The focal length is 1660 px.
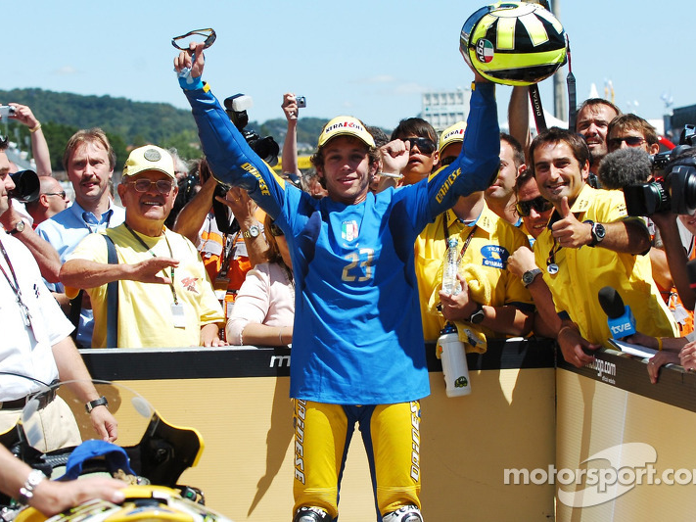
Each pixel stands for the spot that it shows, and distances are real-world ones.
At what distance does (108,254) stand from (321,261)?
2467 millimetres

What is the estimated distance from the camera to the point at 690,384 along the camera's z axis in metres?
7.37

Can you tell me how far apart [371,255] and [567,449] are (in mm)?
2441

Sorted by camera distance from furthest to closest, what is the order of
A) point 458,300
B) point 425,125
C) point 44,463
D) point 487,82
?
point 425,125 > point 458,300 > point 487,82 > point 44,463

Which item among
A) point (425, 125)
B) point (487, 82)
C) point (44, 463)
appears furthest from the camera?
point (425, 125)

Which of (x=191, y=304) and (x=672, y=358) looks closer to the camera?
(x=672, y=358)

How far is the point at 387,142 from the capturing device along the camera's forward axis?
11.9m

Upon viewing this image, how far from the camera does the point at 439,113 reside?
35.4m

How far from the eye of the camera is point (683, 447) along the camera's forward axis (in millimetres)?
7525

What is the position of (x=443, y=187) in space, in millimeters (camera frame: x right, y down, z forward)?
(463, -355, 8025)

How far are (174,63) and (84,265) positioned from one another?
2425mm

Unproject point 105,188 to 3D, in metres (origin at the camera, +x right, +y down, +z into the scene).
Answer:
(-1.79, -0.54, 12.27)

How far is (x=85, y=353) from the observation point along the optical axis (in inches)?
373

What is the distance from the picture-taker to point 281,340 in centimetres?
967

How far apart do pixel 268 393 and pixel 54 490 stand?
524 centimetres

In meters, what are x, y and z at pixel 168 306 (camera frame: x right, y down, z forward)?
(-1.10, 0.28, 10.20)

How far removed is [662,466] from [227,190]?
4.51m

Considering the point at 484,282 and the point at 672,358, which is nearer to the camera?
the point at 672,358

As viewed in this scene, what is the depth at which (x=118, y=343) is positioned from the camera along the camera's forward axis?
998 cm

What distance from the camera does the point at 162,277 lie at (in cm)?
977

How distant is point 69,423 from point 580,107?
8.31 meters

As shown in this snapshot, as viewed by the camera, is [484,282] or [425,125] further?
[425,125]

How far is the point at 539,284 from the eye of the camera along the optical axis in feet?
31.1
